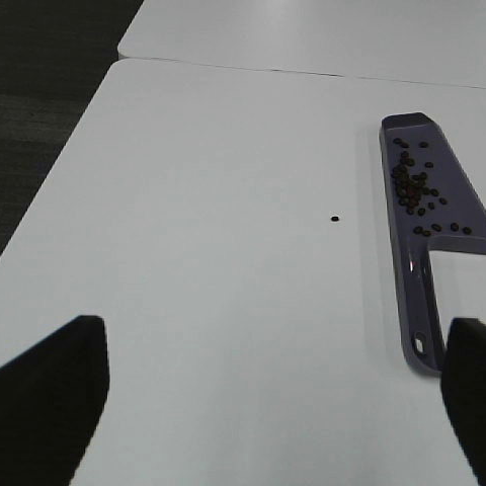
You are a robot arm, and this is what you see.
<question>sideways move needed to align with the dustpan? Reply in plain English.</question>
<answer>My estimate is 15.8 centimeters right.</answer>
<question>Does the TCP fall short of the stray bean after 70 centimeters along its heading? Reply YES or NO.</question>
<answer>NO</answer>
<question>Let me know the depth of the dustpan. Reply in plain English.</question>
<answer>52.3 centimeters.</answer>
<question>left or right of the jaws: the stray bean
Reply in plain English.</question>
<answer>right</answer>
